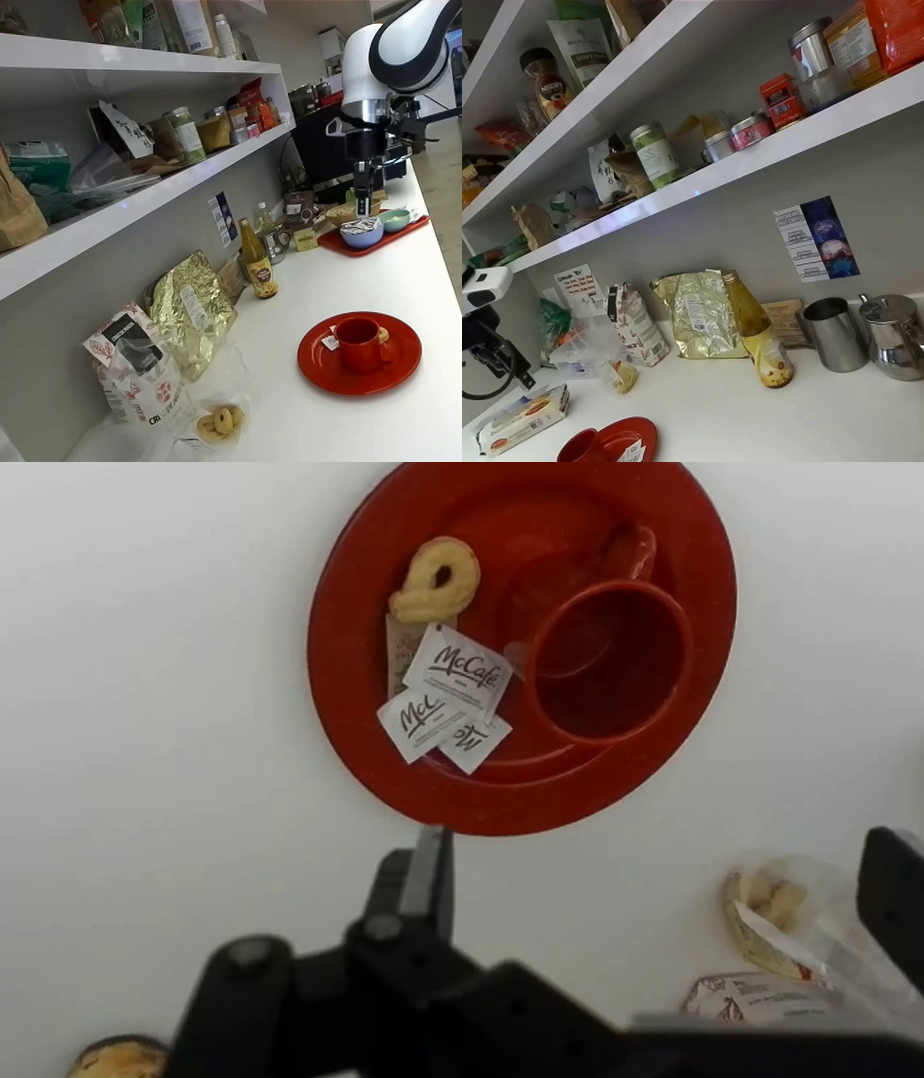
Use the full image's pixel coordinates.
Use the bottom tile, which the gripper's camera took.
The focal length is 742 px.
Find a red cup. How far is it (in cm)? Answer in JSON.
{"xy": [669, 667], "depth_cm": 40.7}
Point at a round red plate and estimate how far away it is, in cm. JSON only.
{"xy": [513, 810], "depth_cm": 50.9}
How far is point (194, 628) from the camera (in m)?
0.405
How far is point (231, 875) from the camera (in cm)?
48.7
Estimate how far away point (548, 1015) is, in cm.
8.9
